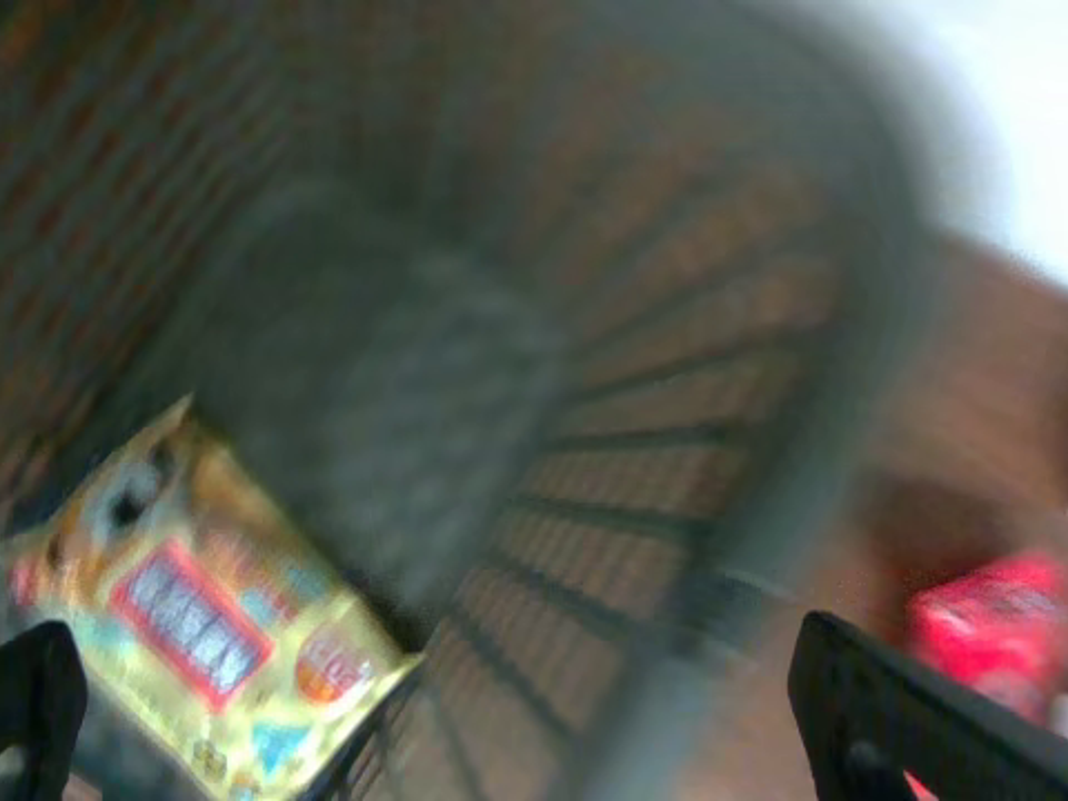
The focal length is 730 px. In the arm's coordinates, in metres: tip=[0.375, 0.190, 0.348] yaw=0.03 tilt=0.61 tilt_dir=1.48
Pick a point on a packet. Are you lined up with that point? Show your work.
Packet: pixel (241, 653)
Where the gripper would land if lowered straight down: (393, 546)
Error right in the picture: about -0.080 m
Error up in the picture: about -0.055 m
Picture right, in the arm's axes = (cos(yaw), sin(yaw)) = (cos(0.03), sin(0.03)) = (1.000, 0.030)
Picture up, in the arm's axes = (-sin(yaw), cos(yaw)) = (-0.030, 1.000)
Move = error right * picture right + error up * picture up = -0.080 * (1.000, 0.030) + (-0.055) * (-0.030, 1.000) = (-0.078, -0.057) m
New position = tip + move = (0.375, 0.190) + (-0.078, -0.057) = (0.297, 0.133) m
Distance to move = sqrt((-0.078)^2 + (-0.057)^2) = 0.097 m
Lined up (within 0.02 m)? 0.097 >= 0.02, so no
